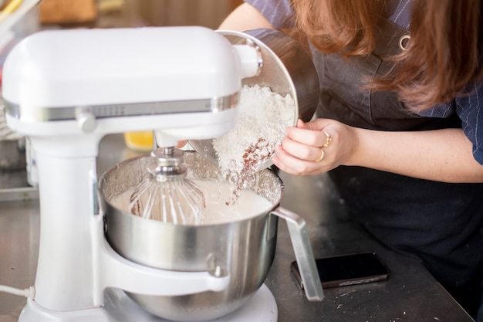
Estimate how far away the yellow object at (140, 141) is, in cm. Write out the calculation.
Edge pixels: (124, 140), (153, 140)
True size across the view ≈ 7.0 cm
Size in pixels = 153 - 124 = 29 px
Focal length ≈ 610 px
Depth = focal length * true size / size in pixels = 610 * 7.0 / 29 = 147.2 cm
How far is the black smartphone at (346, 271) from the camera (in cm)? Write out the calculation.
Edge pixels: (293, 276), (385, 265)
True size across the view ≈ 16.2 cm
Size in pixels = sqrt((385 - 293)^2 + (276 - 265)^2) = 93 px
Depth = focal length * true size / size in pixels = 610 * 16.2 / 93 = 106.3 cm
